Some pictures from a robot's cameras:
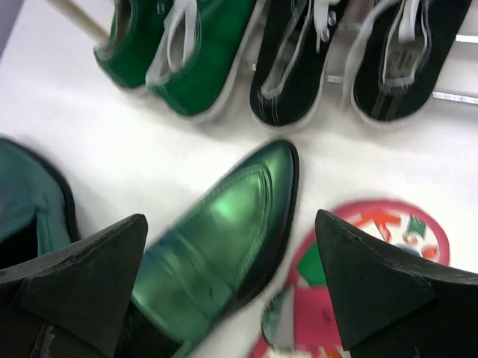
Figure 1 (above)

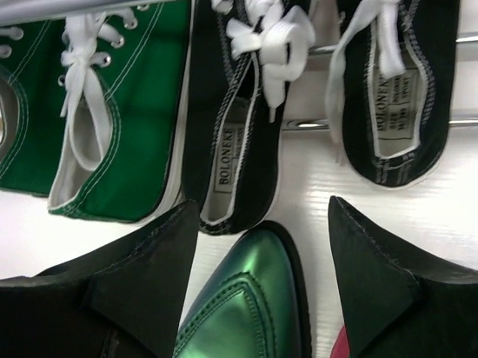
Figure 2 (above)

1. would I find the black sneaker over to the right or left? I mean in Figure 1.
Right
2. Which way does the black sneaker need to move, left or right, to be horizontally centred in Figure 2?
Left
